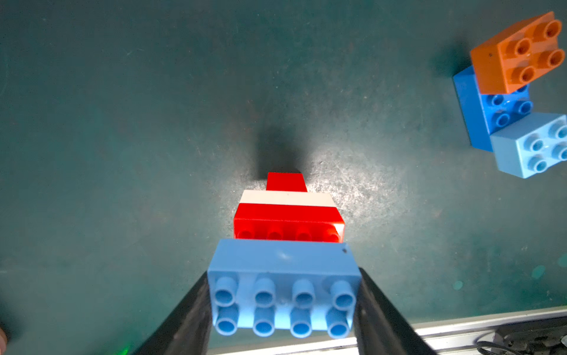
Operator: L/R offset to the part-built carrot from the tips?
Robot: Right by 0.3 centimetres.
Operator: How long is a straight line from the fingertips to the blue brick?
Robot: 2.5 centimetres.
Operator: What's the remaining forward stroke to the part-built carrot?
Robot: 1.9 centimetres.
